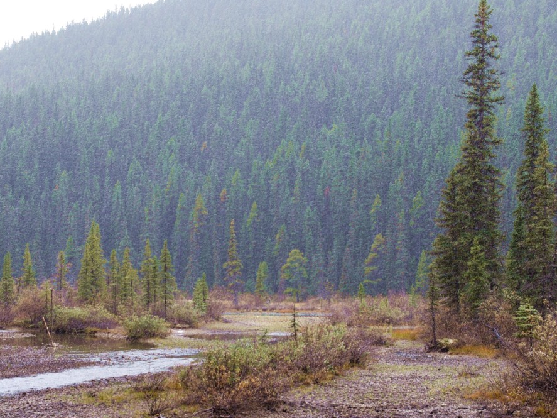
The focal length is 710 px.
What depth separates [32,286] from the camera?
2584 inches

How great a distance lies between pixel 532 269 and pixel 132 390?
80.4 feet

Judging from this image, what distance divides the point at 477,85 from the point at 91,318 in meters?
33.3

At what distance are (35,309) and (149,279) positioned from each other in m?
12.7

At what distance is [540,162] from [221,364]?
27651 mm

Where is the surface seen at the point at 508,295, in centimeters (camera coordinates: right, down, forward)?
(1255, 475, 3843)

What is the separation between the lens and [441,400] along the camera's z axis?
24.4 m

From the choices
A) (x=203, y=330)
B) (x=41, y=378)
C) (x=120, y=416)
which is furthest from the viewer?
(x=203, y=330)

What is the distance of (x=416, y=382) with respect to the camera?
2807 cm

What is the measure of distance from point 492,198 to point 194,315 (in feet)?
103

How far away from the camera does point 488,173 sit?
44.3 meters

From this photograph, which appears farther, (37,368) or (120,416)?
(37,368)

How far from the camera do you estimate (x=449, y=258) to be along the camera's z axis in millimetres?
42132

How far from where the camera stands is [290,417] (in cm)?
2194

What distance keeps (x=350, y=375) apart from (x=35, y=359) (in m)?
16.9

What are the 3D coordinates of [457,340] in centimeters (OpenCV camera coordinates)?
(1008, 744, 3939)

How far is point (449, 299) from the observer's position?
140ft

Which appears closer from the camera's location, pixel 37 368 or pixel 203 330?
pixel 37 368

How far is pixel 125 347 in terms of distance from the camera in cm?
4369

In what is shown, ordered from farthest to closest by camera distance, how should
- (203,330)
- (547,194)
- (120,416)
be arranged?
(203,330) → (547,194) → (120,416)

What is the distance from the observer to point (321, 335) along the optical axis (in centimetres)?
3119

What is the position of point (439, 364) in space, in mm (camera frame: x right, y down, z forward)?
(7634, 7401, 33098)
